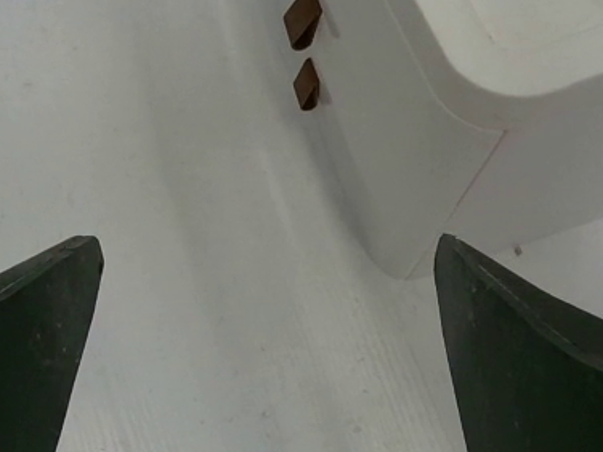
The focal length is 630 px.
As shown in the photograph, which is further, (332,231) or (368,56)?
(332,231)

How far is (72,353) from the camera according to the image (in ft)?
0.445

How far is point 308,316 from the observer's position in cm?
41.3

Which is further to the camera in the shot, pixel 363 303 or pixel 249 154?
pixel 249 154

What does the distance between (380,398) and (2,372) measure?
12.65 inches

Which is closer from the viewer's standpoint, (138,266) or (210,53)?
(138,266)

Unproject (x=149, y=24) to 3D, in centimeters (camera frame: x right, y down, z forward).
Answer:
(-11.9, -15.8, 48.1)

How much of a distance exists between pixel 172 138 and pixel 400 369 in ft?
0.734

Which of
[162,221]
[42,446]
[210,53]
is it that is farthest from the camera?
[210,53]

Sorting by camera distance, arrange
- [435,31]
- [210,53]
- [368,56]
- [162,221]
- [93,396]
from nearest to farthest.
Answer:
[435,31] < [368,56] < [93,396] < [162,221] < [210,53]

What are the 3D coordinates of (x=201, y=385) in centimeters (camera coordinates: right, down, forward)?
(-6.3, 10.0, 40.0)

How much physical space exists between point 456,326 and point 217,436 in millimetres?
289

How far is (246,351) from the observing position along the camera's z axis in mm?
406

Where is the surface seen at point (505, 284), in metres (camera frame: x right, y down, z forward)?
(0.037, 0.010, 0.114)

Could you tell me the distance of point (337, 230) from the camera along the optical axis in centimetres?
42.9

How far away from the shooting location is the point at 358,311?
413 mm

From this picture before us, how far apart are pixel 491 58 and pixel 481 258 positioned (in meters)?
0.078

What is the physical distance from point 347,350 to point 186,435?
112mm

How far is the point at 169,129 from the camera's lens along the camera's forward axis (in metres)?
0.454

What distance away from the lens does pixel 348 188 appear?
1.378ft

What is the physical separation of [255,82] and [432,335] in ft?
0.721

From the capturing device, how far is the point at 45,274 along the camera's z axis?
11.9 centimetres

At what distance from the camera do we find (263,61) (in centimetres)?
46.9
